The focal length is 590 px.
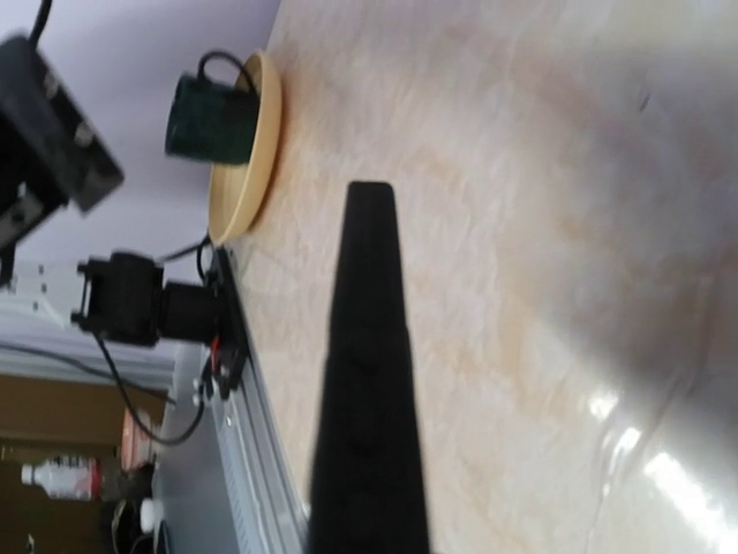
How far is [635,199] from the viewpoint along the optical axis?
16.9 cm

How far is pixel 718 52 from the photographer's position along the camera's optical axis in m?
0.14

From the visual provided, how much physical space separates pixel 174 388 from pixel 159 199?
295 millimetres

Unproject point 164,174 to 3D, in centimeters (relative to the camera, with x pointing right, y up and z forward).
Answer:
(-24.9, 12.8, 71.0)

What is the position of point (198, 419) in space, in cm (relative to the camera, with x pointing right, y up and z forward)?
(-18.3, -15.8, 63.2)

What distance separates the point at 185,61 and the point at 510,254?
57.1 cm

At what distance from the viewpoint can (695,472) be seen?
0.14 m

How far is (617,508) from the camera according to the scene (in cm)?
15.8

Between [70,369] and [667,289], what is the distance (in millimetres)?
841

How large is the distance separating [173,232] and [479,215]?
0.58 meters

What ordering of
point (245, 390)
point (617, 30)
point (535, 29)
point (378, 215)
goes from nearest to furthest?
point (378, 215) < point (617, 30) < point (535, 29) < point (245, 390)

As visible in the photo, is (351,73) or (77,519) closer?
(351,73)

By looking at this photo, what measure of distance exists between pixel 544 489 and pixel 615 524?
3.1 centimetres

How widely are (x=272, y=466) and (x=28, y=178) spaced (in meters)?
0.29

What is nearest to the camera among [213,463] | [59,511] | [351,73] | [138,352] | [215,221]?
[351,73]

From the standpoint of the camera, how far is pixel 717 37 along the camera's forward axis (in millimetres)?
146

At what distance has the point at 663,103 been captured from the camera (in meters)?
0.16

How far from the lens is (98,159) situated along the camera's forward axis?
19.3 centimetres

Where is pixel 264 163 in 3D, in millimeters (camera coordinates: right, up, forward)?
(-87, 100, 509)

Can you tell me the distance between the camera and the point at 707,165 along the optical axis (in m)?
0.15

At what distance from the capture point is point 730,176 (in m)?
0.14

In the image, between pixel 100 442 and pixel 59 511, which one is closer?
pixel 100 442

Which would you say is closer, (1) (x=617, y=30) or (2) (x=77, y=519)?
(1) (x=617, y=30)
